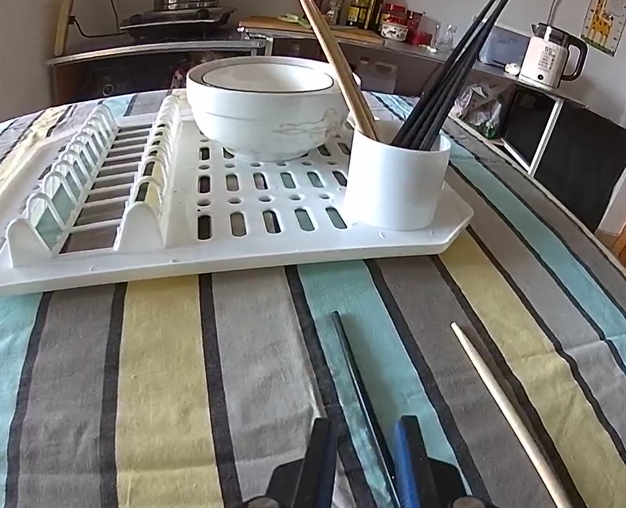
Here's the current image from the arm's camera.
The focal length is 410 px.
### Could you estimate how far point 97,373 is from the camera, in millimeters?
Approximately 172 mm.

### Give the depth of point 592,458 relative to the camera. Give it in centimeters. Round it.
Maybe 15 cm.

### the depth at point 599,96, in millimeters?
About 1549 mm.

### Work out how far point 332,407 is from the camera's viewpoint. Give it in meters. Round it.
I'd estimate 0.17 m.

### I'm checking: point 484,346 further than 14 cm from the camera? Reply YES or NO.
YES

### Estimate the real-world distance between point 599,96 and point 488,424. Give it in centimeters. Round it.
It comes to 212 cm.

